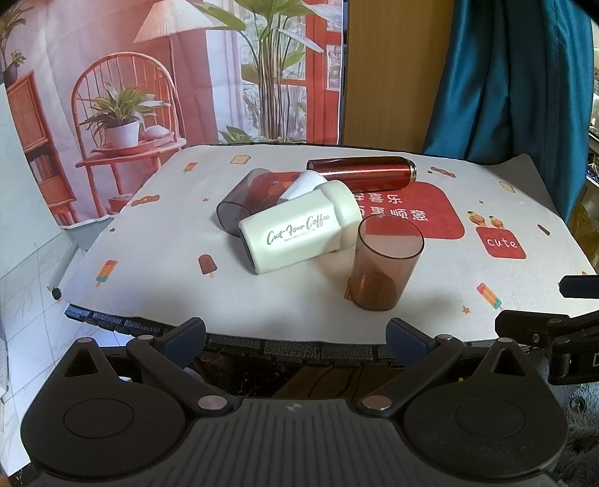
Which half of the photo could be discarded by mistake without losing the part of the white cloth near (x=157, y=242), left or right? Format: JSON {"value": "right"}
Does a rightward nudge carry the white cloth near (x=157, y=242) toward the centre or away from the centre of the image? Format: JSON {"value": "toward the centre"}
